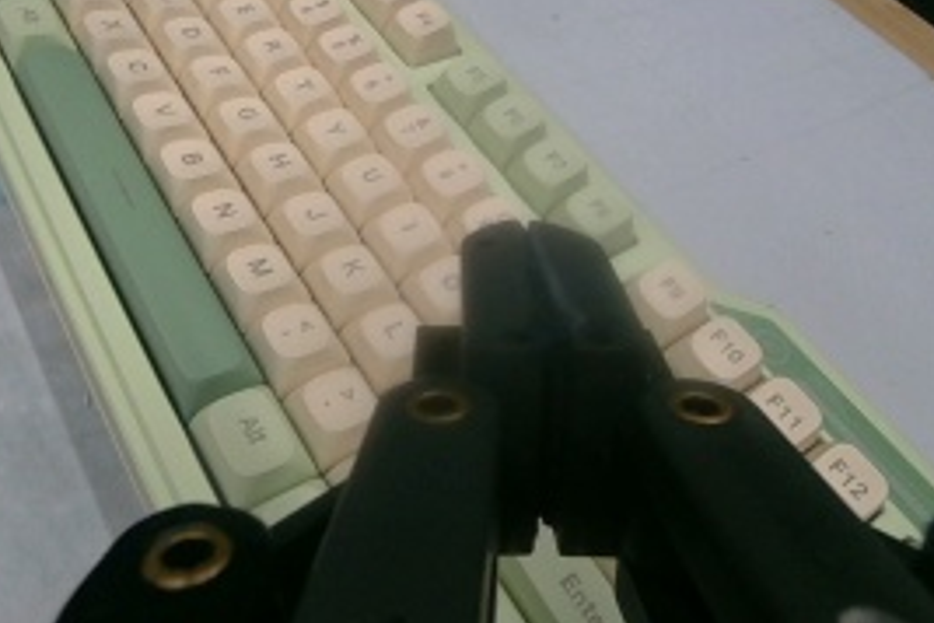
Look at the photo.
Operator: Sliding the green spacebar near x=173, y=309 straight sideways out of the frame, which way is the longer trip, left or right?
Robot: Right
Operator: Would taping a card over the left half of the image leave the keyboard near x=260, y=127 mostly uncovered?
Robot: No
